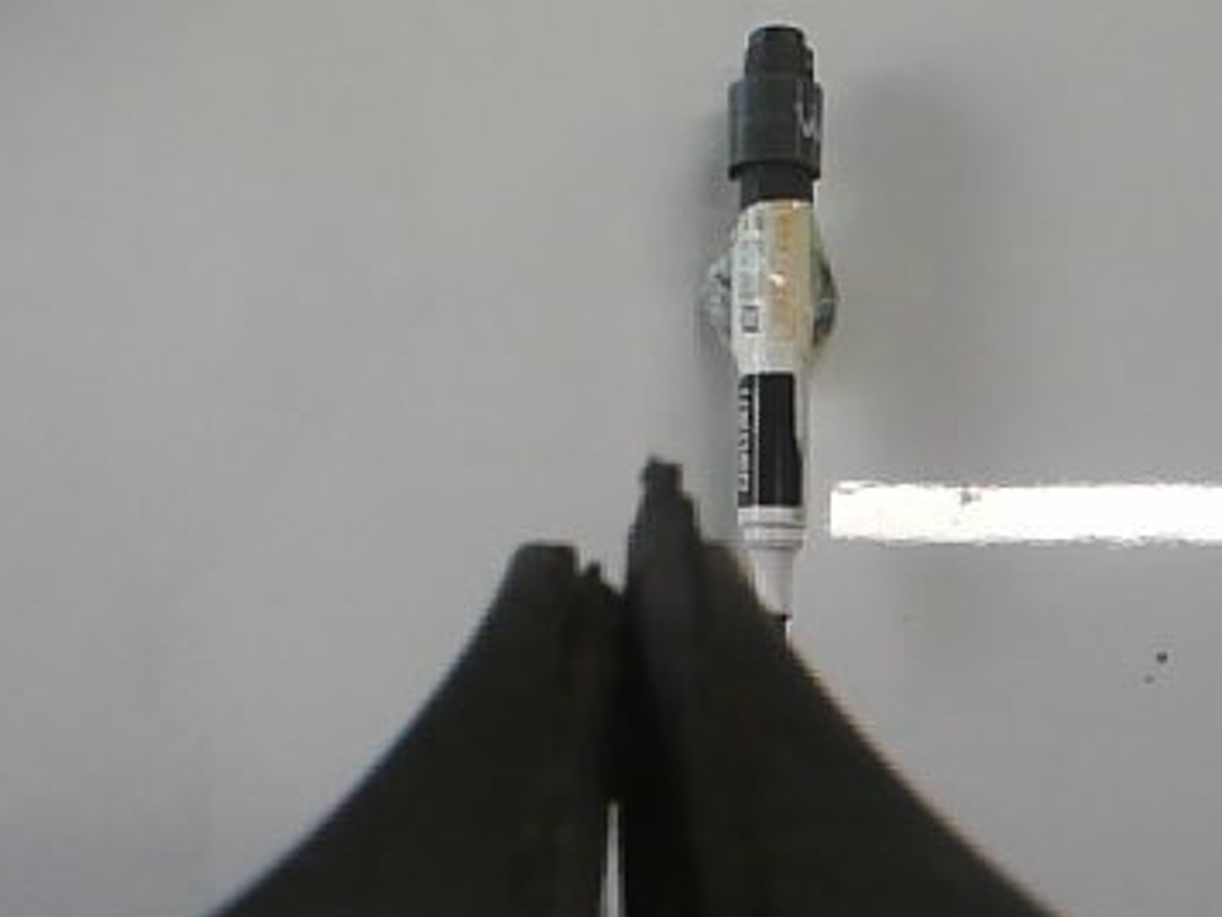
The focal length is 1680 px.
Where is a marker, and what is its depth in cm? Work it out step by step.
Position in the image: (777, 303)
Edge pixels: (725, 322), (828, 322)
Size in the image = 828 − 725 = 103 px
Real size ≈ 2.3 cm
Distance from the camera = focal length × real size / size in the image = 1680 × 2.3 / 103 = 37.5 cm
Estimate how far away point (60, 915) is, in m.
0.361
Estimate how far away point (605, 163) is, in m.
0.397
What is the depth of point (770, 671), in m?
0.097
